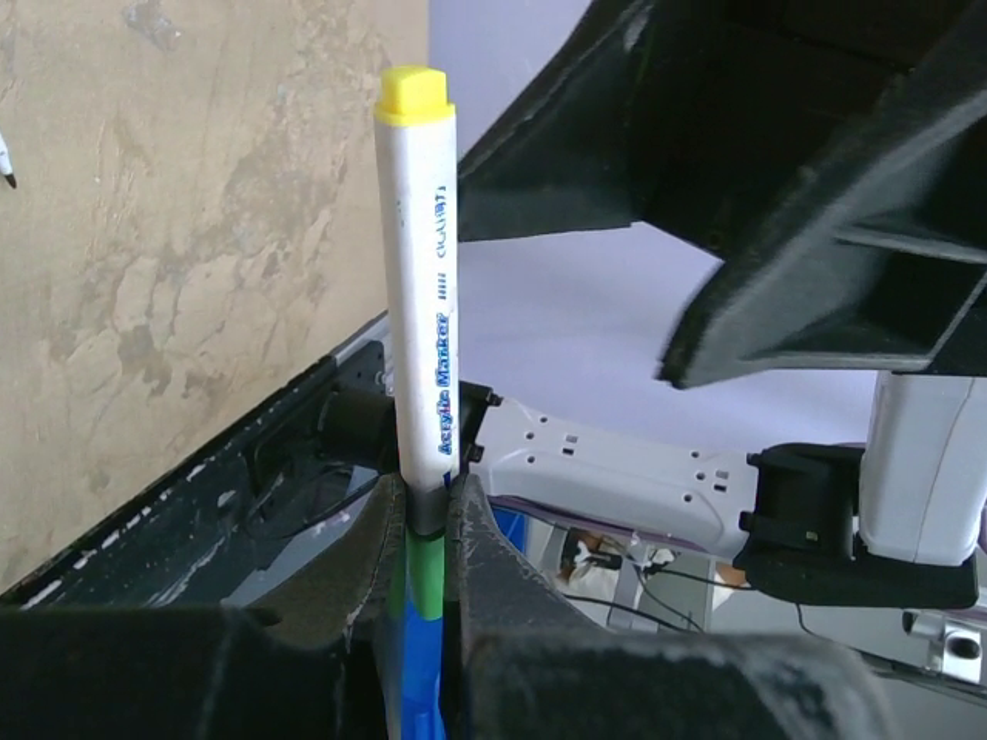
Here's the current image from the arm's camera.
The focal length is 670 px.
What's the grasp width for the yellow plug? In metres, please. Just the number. 0.010
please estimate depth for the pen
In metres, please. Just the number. 0.116
